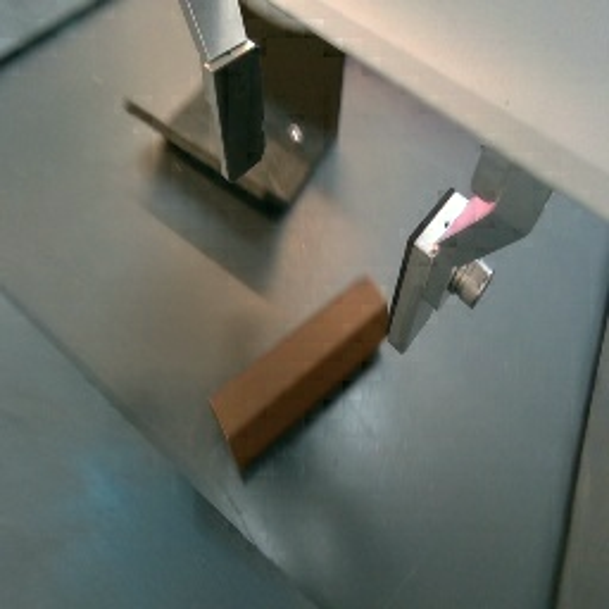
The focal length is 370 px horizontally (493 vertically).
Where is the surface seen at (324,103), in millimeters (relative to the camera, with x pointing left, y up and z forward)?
(-21, 116, 286)

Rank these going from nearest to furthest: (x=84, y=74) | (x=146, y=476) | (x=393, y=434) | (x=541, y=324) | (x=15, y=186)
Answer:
(x=146, y=476), (x=393, y=434), (x=541, y=324), (x=15, y=186), (x=84, y=74)

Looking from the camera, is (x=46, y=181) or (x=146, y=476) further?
(x=46, y=181)

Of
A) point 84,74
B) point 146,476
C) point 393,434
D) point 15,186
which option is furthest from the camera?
point 84,74

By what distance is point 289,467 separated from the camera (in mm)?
194

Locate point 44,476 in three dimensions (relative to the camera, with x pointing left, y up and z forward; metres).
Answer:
(0.102, -0.052, 0.148)

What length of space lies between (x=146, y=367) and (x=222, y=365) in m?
0.044

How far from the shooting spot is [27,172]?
28.1 cm

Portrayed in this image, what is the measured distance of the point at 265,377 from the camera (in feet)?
0.600

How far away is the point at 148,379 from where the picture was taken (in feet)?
0.699

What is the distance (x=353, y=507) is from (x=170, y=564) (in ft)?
0.290

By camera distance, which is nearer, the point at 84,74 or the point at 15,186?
the point at 15,186

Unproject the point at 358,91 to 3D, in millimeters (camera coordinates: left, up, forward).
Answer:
(-54, 144, 332)

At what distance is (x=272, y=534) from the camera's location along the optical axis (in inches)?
7.11

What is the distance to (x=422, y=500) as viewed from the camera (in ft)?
0.617

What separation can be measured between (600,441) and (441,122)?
21.4 cm

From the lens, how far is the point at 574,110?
2.04 inches

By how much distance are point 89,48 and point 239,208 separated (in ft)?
0.724

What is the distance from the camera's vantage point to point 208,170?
28.6 cm

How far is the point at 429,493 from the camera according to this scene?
19.0cm

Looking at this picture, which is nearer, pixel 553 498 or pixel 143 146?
pixel 553 498

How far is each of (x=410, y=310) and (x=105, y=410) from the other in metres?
0.157

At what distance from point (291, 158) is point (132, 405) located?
6.76 inches
